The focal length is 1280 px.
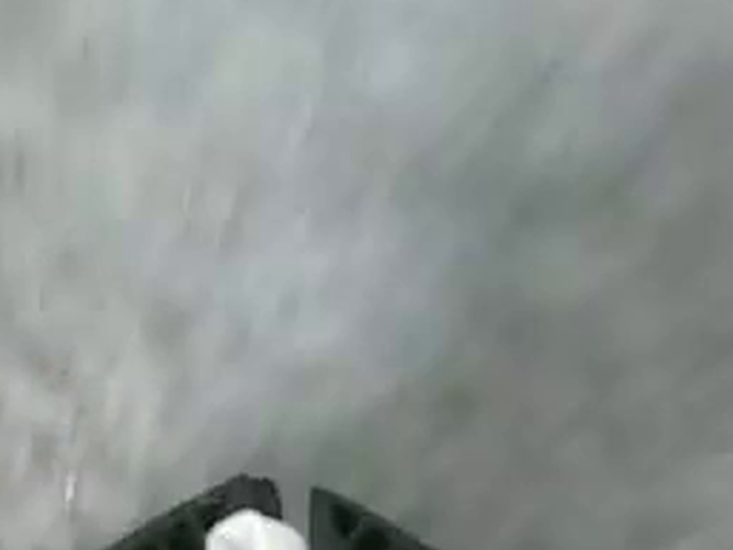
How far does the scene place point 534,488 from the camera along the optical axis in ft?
0.554

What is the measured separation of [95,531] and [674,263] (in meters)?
0.082

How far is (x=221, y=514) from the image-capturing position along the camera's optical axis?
0.412ft

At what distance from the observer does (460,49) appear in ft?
0.513

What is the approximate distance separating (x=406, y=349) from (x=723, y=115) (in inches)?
1.94

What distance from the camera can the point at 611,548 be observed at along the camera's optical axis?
0.563 ft

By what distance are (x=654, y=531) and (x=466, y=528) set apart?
2.6 centimetres

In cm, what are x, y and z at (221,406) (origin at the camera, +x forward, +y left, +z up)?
(16.3, 1.9, -1.7)

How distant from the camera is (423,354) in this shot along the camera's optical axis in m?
0.164

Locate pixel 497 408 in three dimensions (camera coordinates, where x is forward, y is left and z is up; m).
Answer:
(0.166, -0.017, -0.017)

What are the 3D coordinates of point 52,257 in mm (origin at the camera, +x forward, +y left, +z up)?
(158, 38, 2)

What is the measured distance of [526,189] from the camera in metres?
0.161

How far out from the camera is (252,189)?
15.8 centimetres

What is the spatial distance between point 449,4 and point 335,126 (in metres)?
0.020

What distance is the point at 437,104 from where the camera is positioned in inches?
6.21

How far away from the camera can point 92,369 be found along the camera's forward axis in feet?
0.528

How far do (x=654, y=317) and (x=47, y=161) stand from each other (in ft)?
0.258
